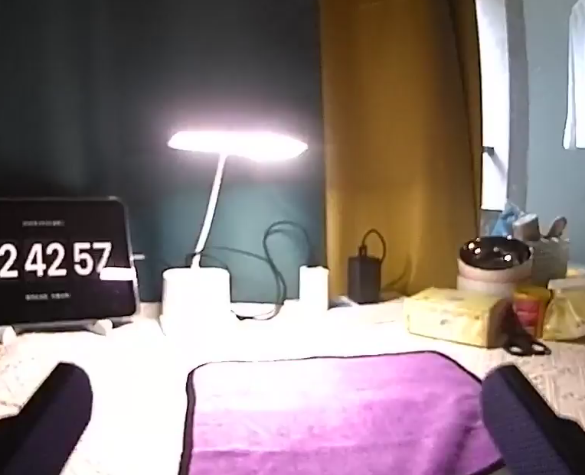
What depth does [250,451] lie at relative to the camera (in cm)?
33.3

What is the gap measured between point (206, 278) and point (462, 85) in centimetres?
50.4

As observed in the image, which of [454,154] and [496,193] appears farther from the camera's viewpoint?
[496,193]

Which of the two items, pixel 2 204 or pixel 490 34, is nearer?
pixel 2 204

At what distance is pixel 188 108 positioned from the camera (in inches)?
25.48

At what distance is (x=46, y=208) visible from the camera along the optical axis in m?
0.59

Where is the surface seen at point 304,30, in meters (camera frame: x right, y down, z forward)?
(0.019, -0.312, 0.657)

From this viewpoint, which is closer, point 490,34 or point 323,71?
point 323,71

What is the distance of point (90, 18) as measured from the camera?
0.60 meters

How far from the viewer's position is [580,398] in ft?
1.30

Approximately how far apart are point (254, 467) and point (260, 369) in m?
0.19

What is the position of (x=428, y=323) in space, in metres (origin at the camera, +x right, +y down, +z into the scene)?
(0.182, 0.115, 0.604)

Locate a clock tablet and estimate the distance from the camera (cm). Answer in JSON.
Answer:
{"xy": [47, 263], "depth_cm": 56.8}

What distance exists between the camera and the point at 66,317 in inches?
22.03

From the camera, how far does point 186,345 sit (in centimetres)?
55.8

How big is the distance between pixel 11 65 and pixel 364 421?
66.1cm

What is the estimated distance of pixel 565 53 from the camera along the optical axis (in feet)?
7.04

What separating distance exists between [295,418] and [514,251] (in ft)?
1.58

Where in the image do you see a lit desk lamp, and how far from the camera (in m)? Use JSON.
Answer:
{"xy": [236, 144], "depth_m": 0.533}
